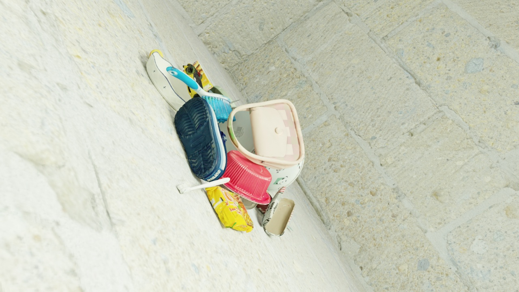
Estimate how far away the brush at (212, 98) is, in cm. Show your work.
Opposite edges: (171, 66), (226, 120)
Physical size parallel to the image plane ≈ 20.8 cm
Size in pixels = √((226 − 171)² + (120 − 66)²) = 77 px
Focal length ≈ 370 px
Distance from the camera = focal length × physical size ÷ size in pixels = 370 × 20.8 ÷ 77 = 99.9 cm
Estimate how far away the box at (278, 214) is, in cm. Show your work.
Opposite edges: (285, 187), (266, 233)
Physical size parallel to the image plane ≈ 14.8 cm
Size in pixels = √((285 − 266)² + (233 − 187)²) = 50 px
Distance from the camera = focal length × physical size ÷ size in pixels = 370 × 14.8 ÷ 50 = 109.5 cm
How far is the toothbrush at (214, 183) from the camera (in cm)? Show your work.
Opposite edges: (177, 189), (229, 178)
Physical size parallel to the image plane ≈ 10.8 cm
Size in pixels = √((229 − 177)² + (189 − 178)²) = 53 px
Distance from the camera = focal length × physical size ÷ size in pixels = 370 × 10.8 ÷ 53 = 75.4 cm
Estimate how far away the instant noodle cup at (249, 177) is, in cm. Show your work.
Opposite edges: (224, 171), (271, 199)
Physical size parallel to the image plane ≈ 14.2 cm
Size in pixels = √((271 − 224)² + (199 − 171)²) = 55 px
Distance from the camera = focal length × physical size ÷ size in pixels = 370 × 14.2 ÷ 55 = 95.5 cm
